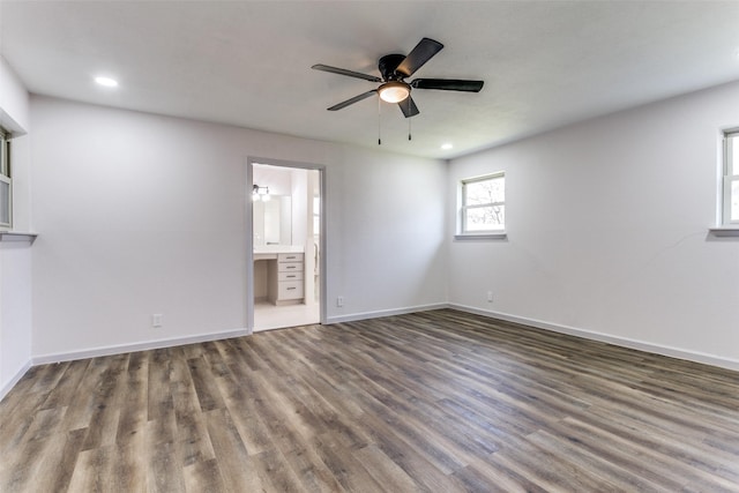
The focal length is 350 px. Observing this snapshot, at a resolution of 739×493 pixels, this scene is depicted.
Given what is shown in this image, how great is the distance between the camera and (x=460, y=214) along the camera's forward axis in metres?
5.71

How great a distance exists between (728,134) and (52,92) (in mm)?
6048

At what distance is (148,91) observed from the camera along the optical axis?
3.09 metres

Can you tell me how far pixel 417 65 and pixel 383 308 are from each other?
363cm

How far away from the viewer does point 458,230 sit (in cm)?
570

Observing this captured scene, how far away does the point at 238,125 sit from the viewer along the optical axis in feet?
13.2

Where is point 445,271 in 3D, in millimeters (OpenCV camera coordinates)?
(1279, 430, 5855)

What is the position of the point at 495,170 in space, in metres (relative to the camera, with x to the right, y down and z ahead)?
(1.84, -1.11, 5.04)

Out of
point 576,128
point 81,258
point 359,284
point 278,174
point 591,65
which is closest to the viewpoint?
point 591,65

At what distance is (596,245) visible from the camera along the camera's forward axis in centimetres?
388

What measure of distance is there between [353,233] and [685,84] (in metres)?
3.73

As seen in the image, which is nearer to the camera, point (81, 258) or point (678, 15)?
point (678, 15)

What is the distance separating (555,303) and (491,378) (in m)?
1.99

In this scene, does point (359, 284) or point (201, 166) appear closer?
point (201, 166)

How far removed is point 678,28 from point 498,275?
332cm

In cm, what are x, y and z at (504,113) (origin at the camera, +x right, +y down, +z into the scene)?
(143, -141, 368)

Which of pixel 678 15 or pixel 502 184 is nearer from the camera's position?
pixel 678 15

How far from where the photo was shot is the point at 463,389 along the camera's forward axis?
2619 millimetres

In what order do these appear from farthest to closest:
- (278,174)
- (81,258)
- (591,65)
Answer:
(278,174), (81,258), (591,65)

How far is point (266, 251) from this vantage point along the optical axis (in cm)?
601

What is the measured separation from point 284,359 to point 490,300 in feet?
10.4

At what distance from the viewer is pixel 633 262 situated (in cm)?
358

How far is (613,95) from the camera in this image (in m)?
3.22
